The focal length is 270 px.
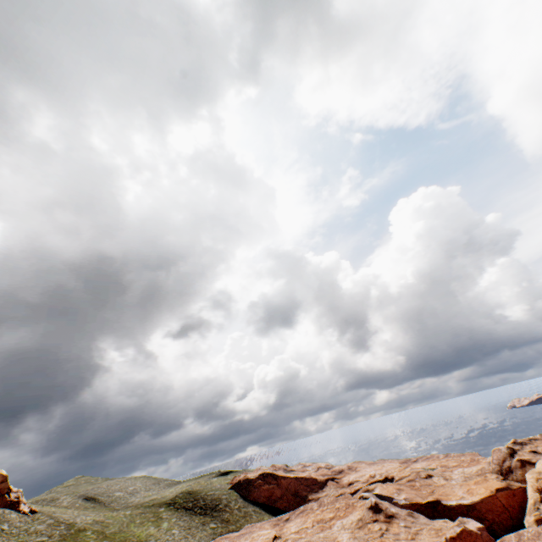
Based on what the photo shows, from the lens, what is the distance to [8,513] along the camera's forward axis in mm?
54188

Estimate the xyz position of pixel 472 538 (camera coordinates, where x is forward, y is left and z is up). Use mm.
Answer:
(37719, -27994, -37188)

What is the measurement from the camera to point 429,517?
1994 inches

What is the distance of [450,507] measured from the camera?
49.1 meters

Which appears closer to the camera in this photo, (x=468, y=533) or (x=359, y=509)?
(x=468, y=533)

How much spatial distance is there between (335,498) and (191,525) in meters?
30.8

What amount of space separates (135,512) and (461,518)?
216 ft

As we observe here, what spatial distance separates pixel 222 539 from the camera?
167 ft

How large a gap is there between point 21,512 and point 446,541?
79.0 m

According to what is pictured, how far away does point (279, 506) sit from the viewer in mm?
67500

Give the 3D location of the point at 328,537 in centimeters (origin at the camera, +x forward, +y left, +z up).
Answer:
(4406, -929, -4331)

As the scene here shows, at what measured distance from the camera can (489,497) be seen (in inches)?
1901

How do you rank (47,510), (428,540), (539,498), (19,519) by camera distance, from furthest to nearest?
1. (47,510)
2. (19,519)
3. (539,498)
4. (428,540)

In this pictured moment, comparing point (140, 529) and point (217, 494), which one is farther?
point (217, 494)

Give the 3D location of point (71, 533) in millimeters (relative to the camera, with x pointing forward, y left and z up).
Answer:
(52531, 38660, -50808)

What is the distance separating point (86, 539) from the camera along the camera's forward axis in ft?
167

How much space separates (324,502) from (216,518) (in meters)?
23.9

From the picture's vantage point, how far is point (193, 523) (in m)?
57.2

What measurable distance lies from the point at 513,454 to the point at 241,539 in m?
62.8

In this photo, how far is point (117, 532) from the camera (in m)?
54.5

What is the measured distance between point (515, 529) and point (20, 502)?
97.1m

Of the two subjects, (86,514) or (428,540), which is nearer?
(428,540)

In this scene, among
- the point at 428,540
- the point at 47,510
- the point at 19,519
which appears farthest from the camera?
the point at 47,510
